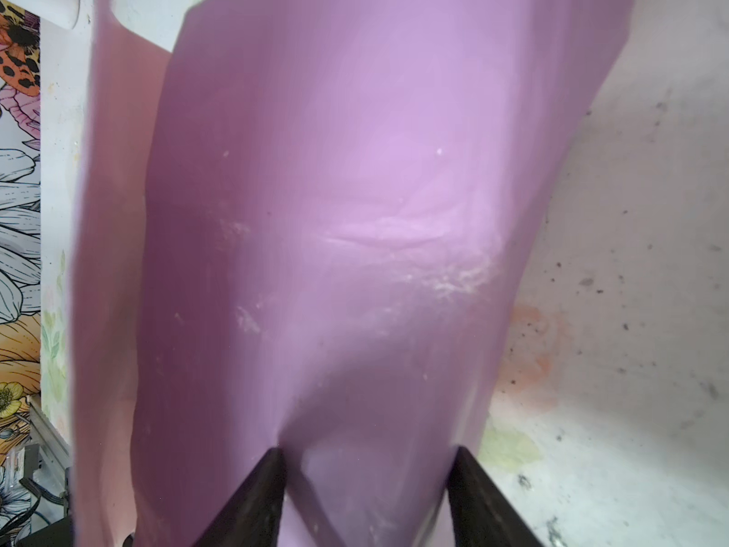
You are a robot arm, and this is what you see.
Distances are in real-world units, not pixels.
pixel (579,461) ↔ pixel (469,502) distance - 7.2 cm
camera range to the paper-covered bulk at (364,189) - 6.2 cm
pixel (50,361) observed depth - 45.7 cm
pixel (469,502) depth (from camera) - 7.0 cm
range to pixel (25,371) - 51.1 cm
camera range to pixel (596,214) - 11.1 cm
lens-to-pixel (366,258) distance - 6.2 cm
